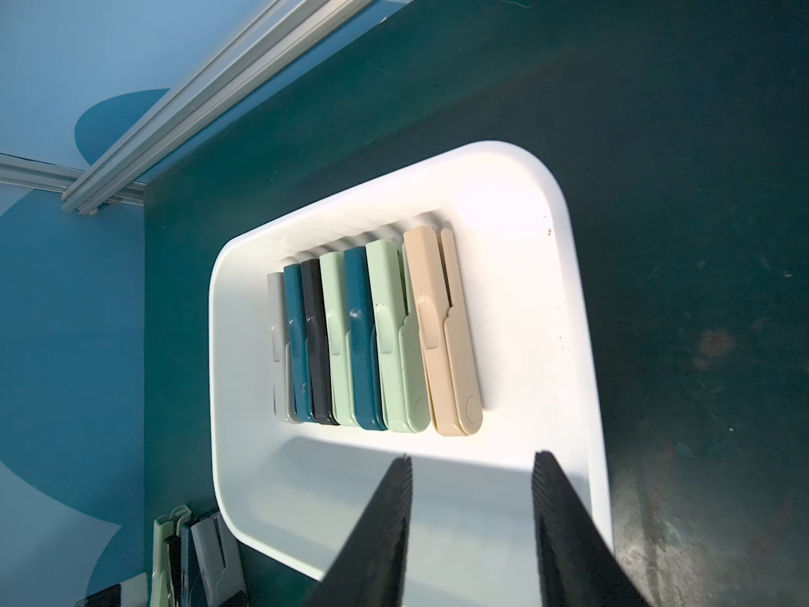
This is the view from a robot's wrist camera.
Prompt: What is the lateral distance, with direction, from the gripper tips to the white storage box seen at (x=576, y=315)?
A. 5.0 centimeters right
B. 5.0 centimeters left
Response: A

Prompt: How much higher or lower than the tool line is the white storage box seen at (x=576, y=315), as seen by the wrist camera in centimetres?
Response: 0.9 centimeters up

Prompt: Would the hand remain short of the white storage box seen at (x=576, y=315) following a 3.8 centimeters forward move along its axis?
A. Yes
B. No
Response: A

